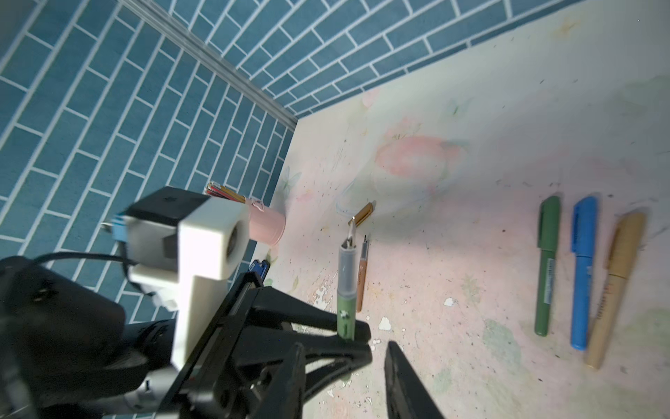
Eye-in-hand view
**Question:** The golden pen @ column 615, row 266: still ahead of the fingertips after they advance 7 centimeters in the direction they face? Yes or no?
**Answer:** yes

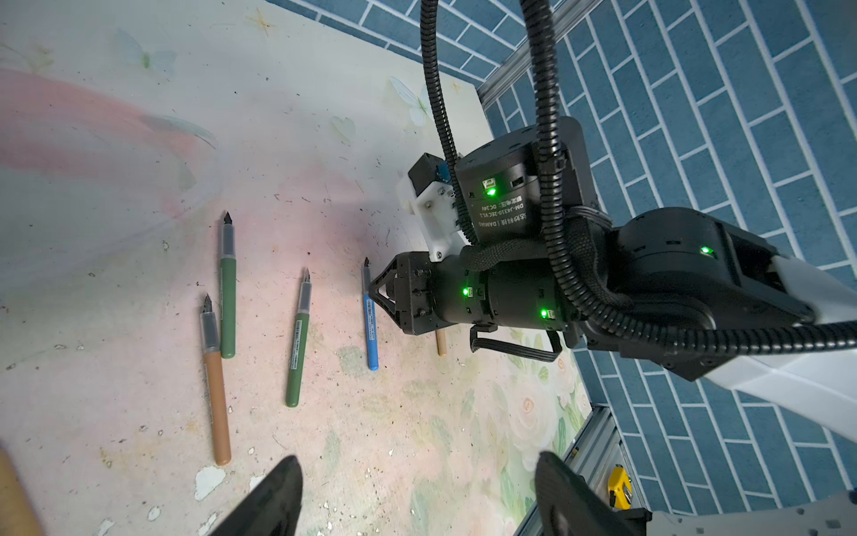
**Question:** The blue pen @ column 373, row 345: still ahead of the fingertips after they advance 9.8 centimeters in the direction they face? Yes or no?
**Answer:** yes

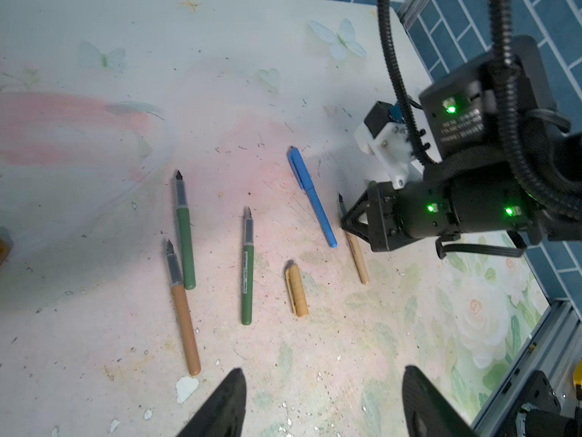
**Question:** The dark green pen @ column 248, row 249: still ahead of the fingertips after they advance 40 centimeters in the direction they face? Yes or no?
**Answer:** no

